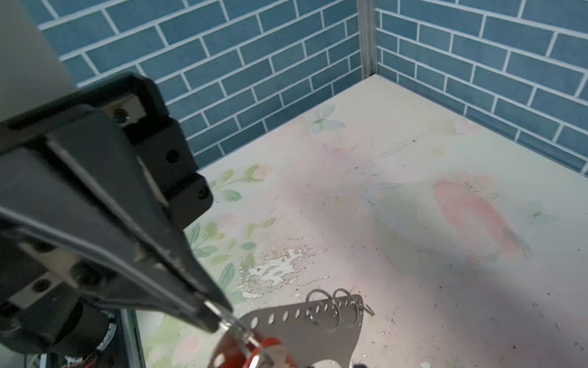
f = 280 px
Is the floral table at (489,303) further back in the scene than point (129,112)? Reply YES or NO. YES
